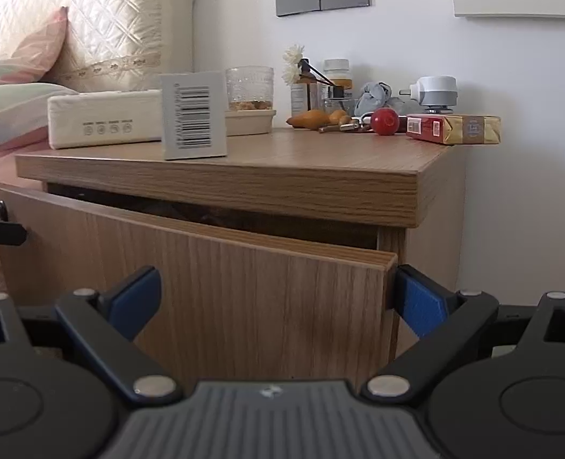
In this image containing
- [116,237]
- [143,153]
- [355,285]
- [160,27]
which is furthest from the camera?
[160,27]

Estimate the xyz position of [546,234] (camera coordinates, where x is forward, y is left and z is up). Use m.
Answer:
(0.534, -0.416, -0.021)

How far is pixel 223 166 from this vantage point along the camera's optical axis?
21.0 centimetres

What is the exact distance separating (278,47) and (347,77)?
0.521 ft

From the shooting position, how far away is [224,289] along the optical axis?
0.486ft

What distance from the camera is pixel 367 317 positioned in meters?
0.123

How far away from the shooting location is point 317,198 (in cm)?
18.8

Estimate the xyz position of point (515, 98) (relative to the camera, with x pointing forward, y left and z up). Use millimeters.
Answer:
(503, -352, 185)

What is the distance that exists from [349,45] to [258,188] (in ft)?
1.649

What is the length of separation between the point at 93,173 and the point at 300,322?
217 millimetres

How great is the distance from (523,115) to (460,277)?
28.1 centimetres

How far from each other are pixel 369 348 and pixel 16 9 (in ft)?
4.189

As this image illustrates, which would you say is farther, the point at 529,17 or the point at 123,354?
the point at 529,17

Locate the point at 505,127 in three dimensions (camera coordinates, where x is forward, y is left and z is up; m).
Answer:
(0.525, -0.339, 0.145)

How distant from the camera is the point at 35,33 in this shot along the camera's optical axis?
0.694 metres

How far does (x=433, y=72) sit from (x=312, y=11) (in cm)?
23.5

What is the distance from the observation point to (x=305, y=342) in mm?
136

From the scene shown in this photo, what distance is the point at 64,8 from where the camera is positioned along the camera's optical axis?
0.711 meters

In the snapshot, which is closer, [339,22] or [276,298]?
[276,298]

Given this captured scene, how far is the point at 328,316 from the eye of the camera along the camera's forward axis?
130 mm

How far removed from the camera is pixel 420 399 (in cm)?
6.1

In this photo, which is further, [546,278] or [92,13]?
[92,13]

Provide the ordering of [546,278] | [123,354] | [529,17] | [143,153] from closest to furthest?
[123,354] → [143,153] → [529,17] → [546,278]
